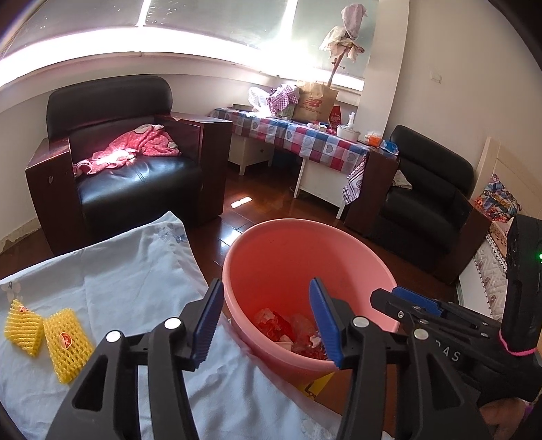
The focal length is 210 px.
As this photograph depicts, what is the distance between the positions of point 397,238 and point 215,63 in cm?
184.8

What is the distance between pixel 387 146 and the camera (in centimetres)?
132.8

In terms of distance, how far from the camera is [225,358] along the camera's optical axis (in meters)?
0.163

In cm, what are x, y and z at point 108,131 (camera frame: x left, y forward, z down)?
(85.8, 80.0, -48.4)

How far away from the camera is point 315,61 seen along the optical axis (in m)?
1.661

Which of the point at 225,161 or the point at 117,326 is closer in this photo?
the point at 117,326

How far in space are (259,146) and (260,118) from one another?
1.194 ft

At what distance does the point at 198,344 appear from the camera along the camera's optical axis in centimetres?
6.7

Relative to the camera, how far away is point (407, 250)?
3.711 feet

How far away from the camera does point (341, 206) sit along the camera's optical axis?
4.584ft

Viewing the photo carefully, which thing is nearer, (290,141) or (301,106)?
(290,141)

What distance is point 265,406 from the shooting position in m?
0.129

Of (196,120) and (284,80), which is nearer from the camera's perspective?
(196,120)

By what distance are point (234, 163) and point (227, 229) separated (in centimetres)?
94.2

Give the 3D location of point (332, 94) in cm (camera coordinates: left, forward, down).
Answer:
(-50.4, 147.7, -104.7)

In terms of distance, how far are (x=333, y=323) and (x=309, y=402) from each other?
14.1cm

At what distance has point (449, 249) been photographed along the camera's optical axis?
3.086 feet

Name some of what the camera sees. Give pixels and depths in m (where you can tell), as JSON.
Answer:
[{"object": "silver screw", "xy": [172, 323], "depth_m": 0.070}, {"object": "pink band", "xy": [526, 352]}, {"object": "green light", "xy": [541, 257]}]
